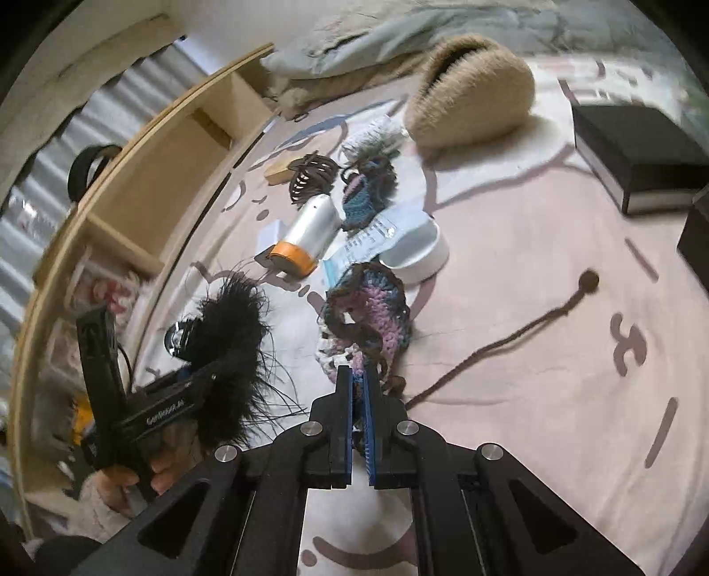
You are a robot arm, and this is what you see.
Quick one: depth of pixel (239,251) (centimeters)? Roughly 34.9 cm from the viewpoint.
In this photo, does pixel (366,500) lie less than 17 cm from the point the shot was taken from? Yes.
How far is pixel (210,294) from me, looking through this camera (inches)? It's roughly 12.9 in from the lens.
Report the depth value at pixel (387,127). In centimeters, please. The camera is 27.5 cm from pixel (387,127).
